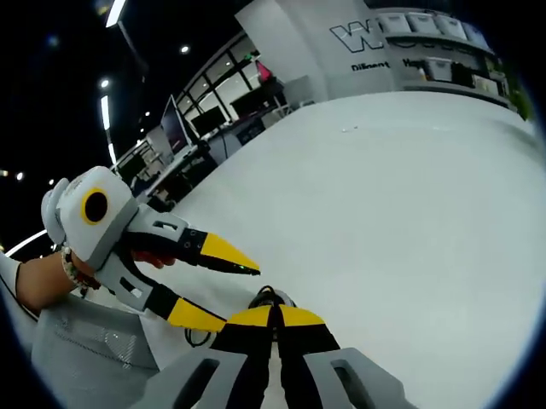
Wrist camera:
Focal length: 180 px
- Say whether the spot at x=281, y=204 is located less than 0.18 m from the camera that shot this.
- No
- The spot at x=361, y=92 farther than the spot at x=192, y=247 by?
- About 0.660 m
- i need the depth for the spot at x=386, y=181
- About 0.204 m
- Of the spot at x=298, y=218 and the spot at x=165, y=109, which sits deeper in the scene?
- The spot at x=165, y=109
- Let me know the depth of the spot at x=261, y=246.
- About 0.222 m
